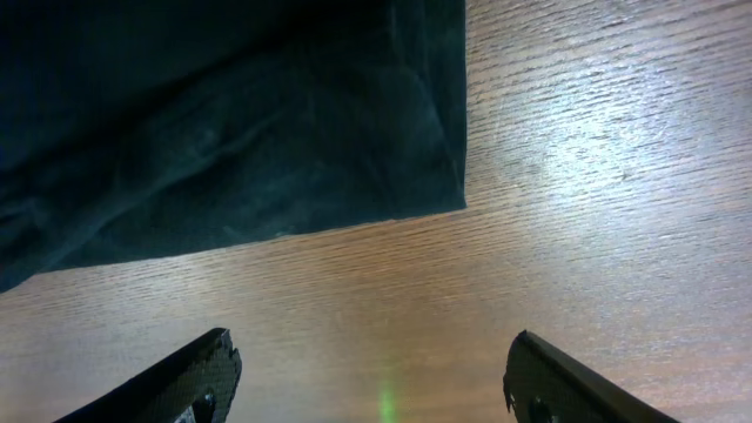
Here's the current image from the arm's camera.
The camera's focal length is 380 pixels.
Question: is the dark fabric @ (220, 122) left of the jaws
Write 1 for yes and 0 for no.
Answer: 1

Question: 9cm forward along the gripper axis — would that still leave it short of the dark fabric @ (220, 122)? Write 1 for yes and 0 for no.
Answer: 0

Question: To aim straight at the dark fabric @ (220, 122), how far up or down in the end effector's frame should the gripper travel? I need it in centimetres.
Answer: 4.8cm up.

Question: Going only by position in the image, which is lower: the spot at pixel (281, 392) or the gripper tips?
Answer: The spot at pixel (281, 392).

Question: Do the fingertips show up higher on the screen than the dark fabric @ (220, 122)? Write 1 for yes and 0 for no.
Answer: 0.

